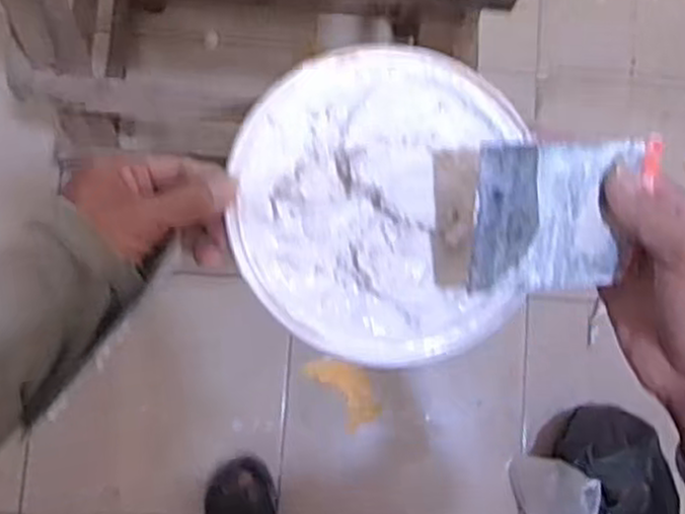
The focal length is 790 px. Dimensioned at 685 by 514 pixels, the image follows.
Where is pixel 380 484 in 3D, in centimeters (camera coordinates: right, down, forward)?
(6.5, 38.2, 133.1)

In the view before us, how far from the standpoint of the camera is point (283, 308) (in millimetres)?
433

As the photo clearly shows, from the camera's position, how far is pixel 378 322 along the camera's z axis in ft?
1.44

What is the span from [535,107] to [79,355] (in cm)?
117.6

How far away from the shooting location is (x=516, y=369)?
53.70 inches

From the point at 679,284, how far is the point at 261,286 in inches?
8.45

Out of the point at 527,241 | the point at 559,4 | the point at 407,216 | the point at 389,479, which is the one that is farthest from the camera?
the point at 559,4

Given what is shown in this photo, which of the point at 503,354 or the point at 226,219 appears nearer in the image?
the point at 226,219

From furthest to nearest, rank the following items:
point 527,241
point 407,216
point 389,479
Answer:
point 389,479
point 407,216
point 527,241

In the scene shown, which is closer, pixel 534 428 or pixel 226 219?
pixel 226 219

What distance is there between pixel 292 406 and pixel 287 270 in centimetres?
90.9

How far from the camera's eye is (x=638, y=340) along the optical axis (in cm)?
41.0

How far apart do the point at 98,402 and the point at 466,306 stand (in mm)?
1039

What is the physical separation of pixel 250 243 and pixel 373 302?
0.07m

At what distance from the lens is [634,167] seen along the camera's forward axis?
1.312ft

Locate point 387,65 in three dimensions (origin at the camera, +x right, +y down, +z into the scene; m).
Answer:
(0.027, -0.111, 0.459)

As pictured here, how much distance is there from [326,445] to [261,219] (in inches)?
37.19

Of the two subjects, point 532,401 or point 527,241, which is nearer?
point 527,241

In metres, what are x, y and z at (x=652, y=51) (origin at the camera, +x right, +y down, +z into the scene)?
(0.575, -0.382, 1.439)

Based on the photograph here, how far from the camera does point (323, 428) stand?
1322 mm

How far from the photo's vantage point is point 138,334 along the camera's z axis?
1.34 m

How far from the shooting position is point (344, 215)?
1.457 ft

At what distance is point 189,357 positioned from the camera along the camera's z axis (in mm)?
1343
